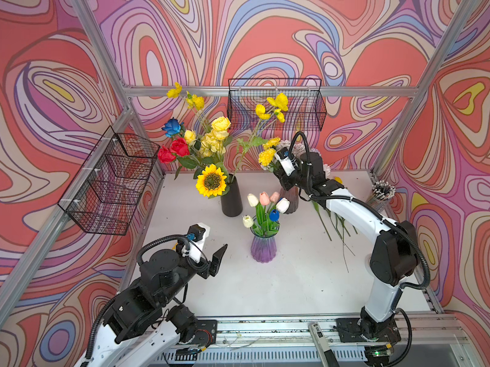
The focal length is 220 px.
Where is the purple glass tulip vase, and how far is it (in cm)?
(263, 250), 96.5 cm
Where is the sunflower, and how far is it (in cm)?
(210, 183), 66.7 cm
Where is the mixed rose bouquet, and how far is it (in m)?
(186, 150), 0.695 m
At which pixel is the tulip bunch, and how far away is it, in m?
(268, 208), 0.779 m
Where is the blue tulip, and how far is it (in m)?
(275, 214), 0.678 m
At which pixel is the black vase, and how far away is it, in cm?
(230, 207), 103.2 cm
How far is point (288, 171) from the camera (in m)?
0.77
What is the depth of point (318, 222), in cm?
103.2
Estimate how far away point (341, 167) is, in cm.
126.3
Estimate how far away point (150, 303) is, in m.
0.46
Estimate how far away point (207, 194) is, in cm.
65.8
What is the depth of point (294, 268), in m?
0.89
